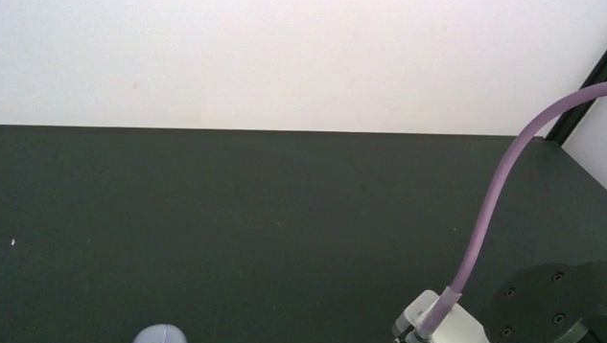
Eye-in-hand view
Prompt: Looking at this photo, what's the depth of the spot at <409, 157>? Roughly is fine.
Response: 68 cm

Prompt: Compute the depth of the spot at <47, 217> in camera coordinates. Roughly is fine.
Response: 45 cm

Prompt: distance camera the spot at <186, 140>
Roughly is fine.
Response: 60 cm

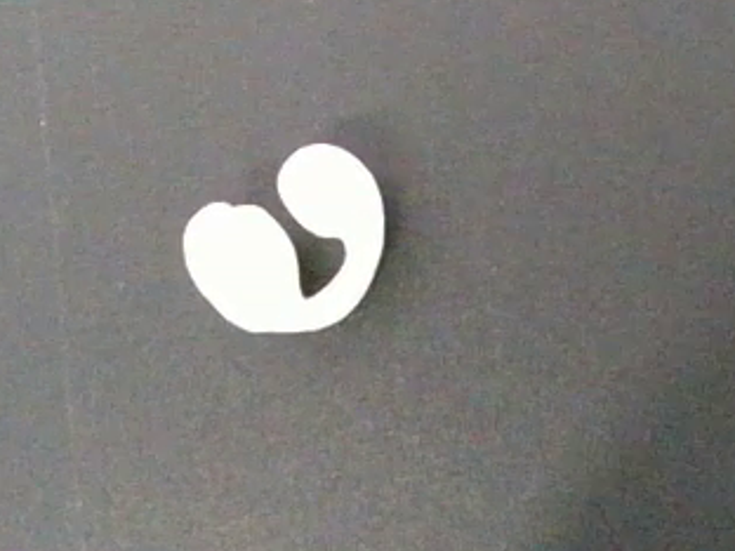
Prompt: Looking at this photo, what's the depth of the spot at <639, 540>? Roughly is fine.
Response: 13 cm

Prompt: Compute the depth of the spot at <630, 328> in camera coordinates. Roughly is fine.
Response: 13 cm

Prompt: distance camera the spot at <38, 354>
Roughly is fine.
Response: 17 cm

